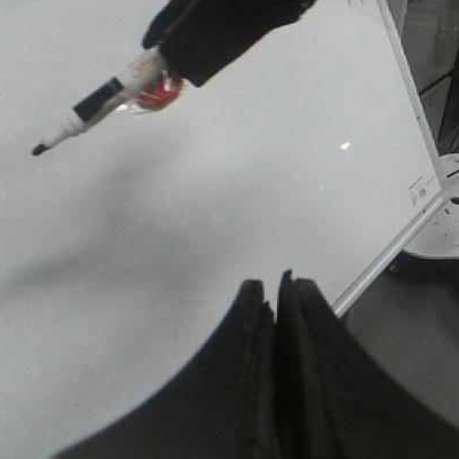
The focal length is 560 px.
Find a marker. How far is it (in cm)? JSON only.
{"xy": [144, 71], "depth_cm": 30.0}
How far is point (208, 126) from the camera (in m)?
0.504
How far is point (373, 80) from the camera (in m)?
0.707
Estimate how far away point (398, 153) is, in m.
0.730
